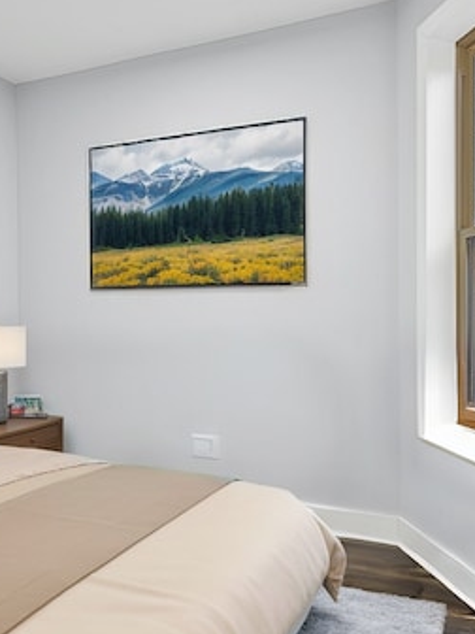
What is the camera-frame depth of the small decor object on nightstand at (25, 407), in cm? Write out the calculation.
Opposite edges: (9, 407), (43, 406)
Physical span across the line of sight ≈ 21.7 cm
Span in pixels = √((43 - 9)² + (407 - 406)²) = 34 px
Focal length ≈ 610 px
Distance from the camera = focal length × physical span / span in pixels = 610 × 21.7 / 34 = 389.3 cm
